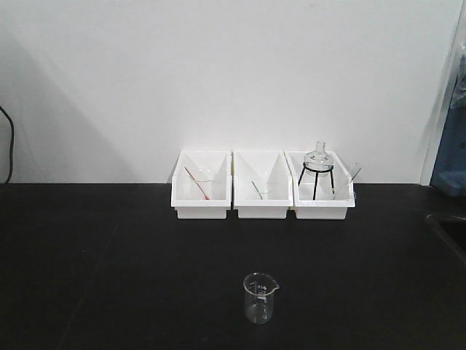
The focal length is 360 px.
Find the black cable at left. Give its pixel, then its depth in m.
(1, 109), 1.034 m
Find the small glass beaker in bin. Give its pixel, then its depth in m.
(204, 176), 1.114 m
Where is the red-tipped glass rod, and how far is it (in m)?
(205, 195), 1.063 m
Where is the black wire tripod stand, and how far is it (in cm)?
(330, 170), 104.5 cm
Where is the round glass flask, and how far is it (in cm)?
(319, 163), 96.7 cm
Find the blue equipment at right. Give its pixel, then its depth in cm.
(448, 175), 109.3 cm
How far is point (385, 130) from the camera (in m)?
1.096
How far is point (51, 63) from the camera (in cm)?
100.1
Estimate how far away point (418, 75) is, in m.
1.020
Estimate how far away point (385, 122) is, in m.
1.080
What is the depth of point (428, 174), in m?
1.122
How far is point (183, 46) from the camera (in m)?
0.985
